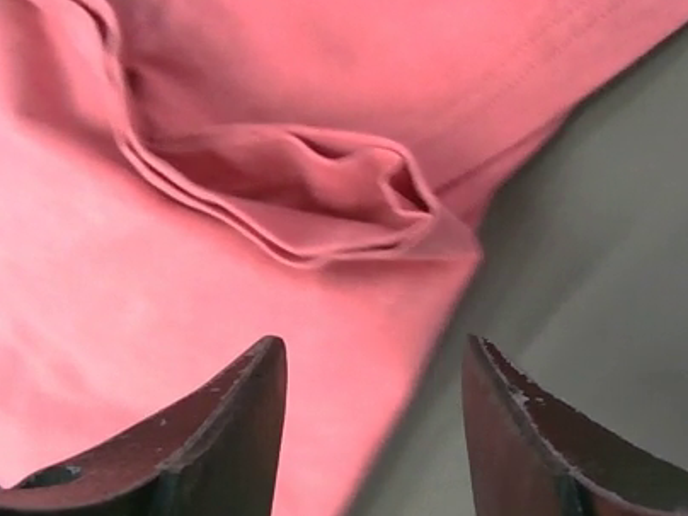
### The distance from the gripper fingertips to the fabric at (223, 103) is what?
Roughly 11.7cm.

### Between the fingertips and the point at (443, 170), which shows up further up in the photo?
The point at (443, 170).

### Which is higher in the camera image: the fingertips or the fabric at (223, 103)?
The fabric at (223, 103).

